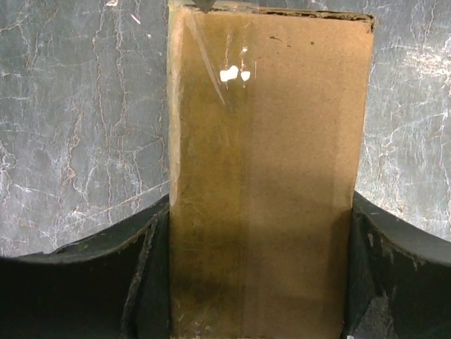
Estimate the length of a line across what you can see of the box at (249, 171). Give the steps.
Physical span ~ 5.6 cm
Endpoints: (171, 169), (355, 176)
Span in pixels = sqrt((355 - 171)**2 + (176 - 169)**2) = 184 px
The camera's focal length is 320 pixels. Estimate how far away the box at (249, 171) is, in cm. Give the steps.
Distance = focal length * physical span / span in pixels = 320 * 5.6 / 184 = 9.7 cm
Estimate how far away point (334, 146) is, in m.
0.097
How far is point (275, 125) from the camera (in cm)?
9.5
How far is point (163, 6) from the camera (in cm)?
19.6
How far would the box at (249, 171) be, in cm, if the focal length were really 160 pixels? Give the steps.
Distance = focal length * physical span / span in pixels = 160 * 5.6 / 184 = 4.9 cm
